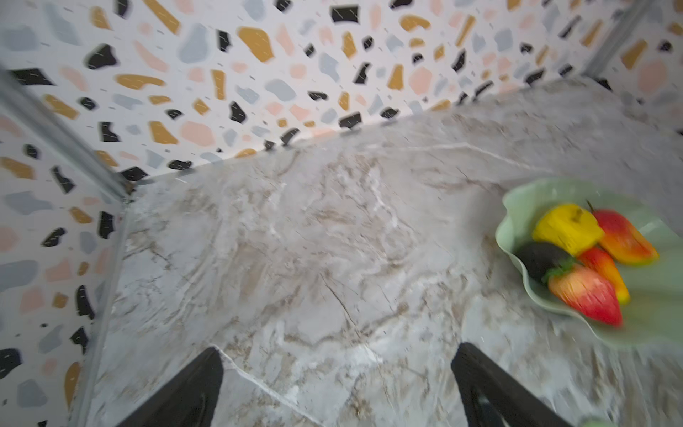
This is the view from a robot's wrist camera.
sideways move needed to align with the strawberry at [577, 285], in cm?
It's 27.8 cm right.
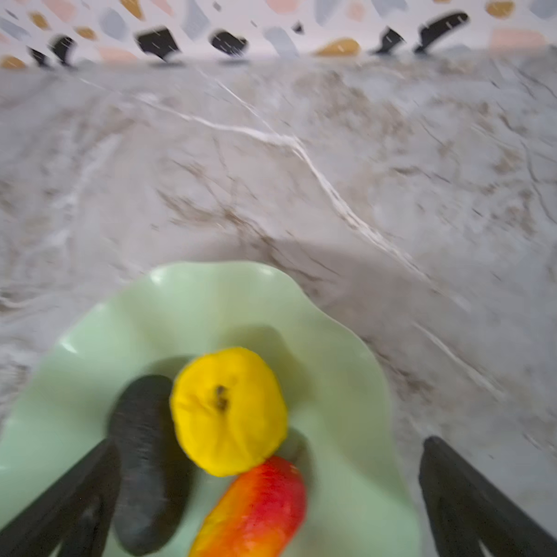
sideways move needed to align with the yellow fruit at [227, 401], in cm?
It's 2.1 cm left.
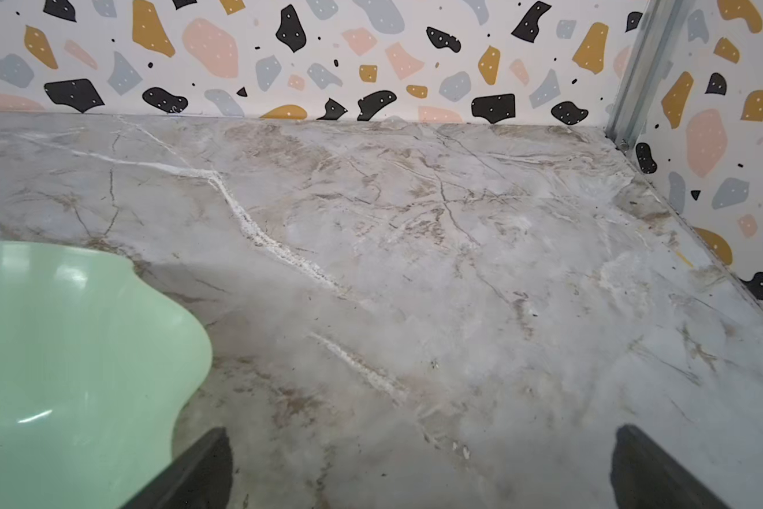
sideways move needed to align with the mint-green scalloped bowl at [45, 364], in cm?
It's 16.9 cm left.
